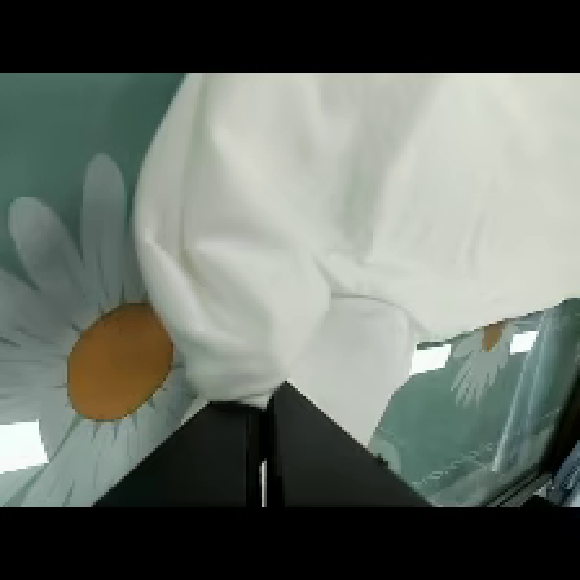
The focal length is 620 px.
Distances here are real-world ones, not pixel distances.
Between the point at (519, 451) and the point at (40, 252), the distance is 53.8 cm.
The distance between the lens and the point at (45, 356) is 16.8 cm.
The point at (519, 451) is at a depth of 58.2 cm.
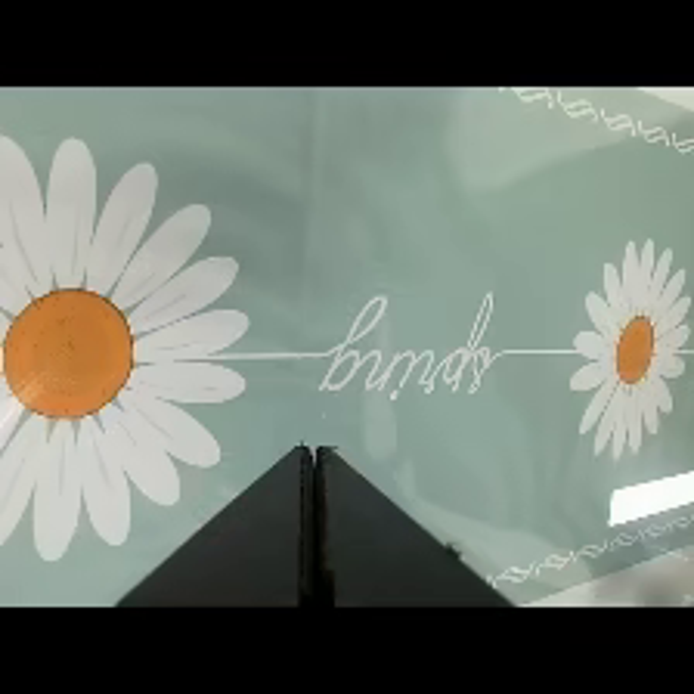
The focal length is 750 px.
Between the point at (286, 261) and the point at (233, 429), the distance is 6.0 cm.
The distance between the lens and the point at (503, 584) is 36.5 cm.
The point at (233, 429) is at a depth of 25.3 cm.
